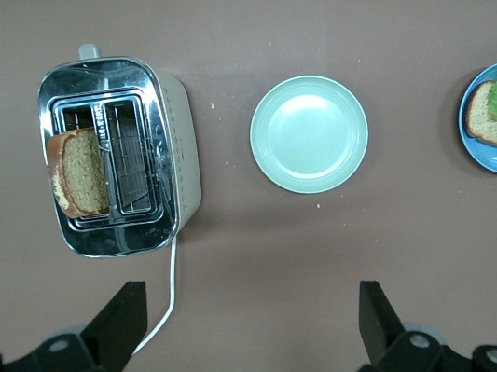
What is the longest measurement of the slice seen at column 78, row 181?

close to 0.100 meters

